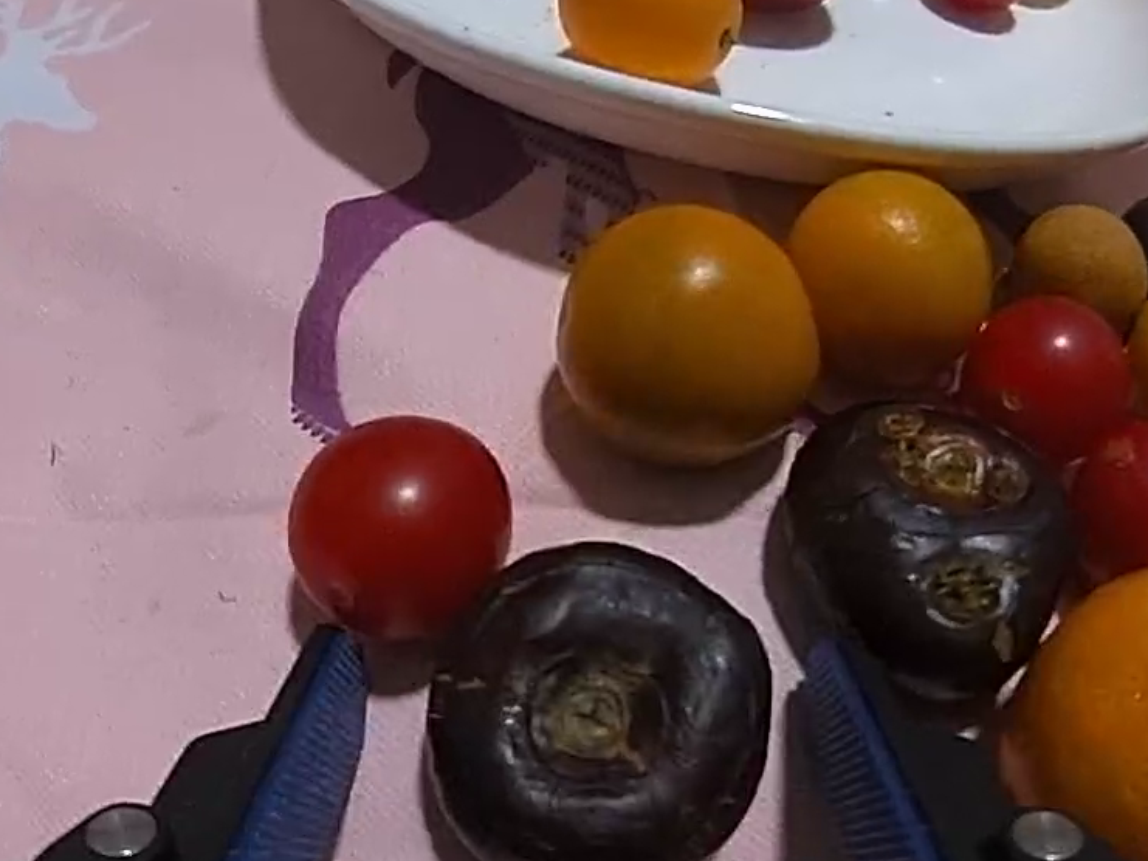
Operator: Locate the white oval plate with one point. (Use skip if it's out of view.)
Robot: 1096,93
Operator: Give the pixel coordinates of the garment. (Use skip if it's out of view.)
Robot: skip
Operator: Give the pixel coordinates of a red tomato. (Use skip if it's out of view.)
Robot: 398,527
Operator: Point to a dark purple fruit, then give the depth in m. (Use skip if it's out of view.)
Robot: 600,762, 0.098 m
